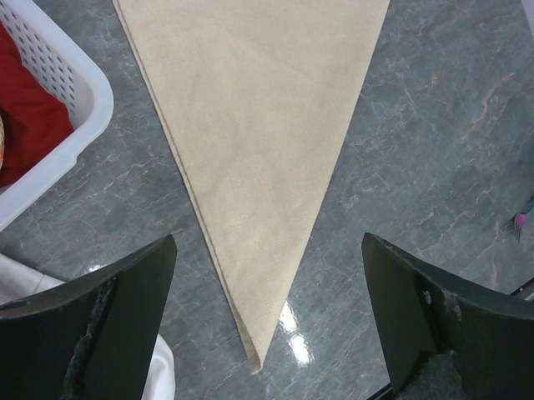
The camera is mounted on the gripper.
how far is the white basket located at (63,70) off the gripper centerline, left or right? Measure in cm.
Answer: left 16.4 cm
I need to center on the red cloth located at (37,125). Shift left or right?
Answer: left
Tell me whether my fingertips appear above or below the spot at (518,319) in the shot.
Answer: above
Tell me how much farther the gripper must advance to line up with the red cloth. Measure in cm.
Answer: 14.5 cm
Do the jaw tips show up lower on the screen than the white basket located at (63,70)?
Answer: yes
